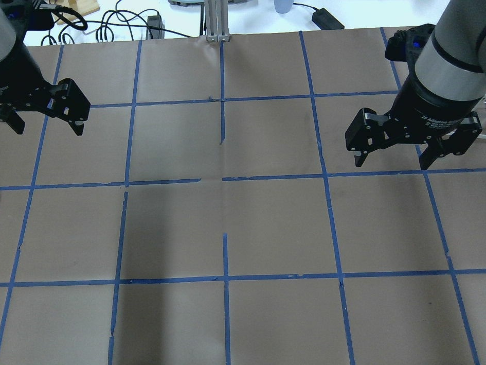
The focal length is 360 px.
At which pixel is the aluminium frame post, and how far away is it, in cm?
(217, 11), 97.3 cm
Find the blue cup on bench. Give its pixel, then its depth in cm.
(282, 6), 119.0 cm
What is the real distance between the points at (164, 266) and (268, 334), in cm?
26.2
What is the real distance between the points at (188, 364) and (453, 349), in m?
0.524
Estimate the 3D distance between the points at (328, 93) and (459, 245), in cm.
48.0
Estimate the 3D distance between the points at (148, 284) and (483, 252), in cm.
73.2
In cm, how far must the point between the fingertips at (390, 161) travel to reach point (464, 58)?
22.6
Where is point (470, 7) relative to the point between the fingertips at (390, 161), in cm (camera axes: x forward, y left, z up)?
-24.1, 5.3, 10.7
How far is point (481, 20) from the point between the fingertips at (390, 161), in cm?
27.5
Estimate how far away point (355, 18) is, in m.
1.179
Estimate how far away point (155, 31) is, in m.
1.177
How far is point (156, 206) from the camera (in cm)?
86.6
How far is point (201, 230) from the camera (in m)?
0.833
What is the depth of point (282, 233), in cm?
82.3
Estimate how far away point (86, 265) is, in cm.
81.3
